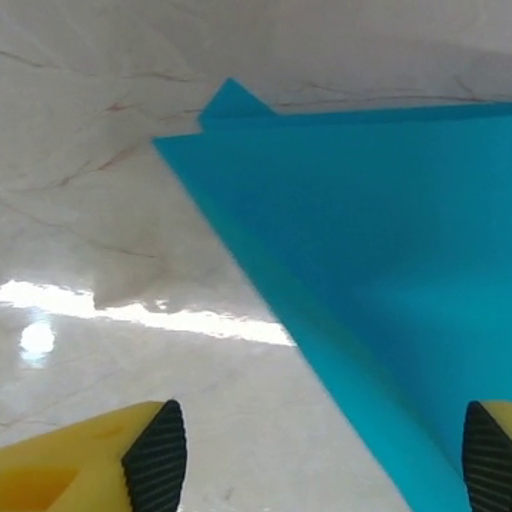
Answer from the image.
I need the offset from my fingertips to the plane at column 441, row 258 along my own left/right, up/down and forward/back axes. Round it. Reply in plain English.
Answer:
To land the fingertips on the plane at column 441, row 258, translate the gripper 3cm right, 1cm up and 4cm forward.
